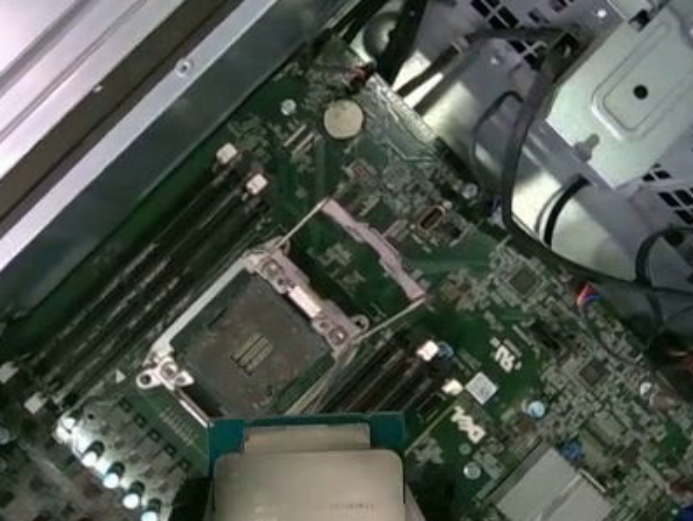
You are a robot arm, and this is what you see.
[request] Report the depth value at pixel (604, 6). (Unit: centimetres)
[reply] About 28.7 cm.
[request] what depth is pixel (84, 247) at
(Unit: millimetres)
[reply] About 325 mm from the camera.
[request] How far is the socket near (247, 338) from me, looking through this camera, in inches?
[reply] Depth: 13.5 in.
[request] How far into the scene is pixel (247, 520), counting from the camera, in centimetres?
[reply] Pixel (247, 520) sits about 15.4 cm away.
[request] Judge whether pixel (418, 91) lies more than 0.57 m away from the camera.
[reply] no
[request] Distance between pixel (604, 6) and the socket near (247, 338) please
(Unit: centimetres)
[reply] 21.6 cm or so.
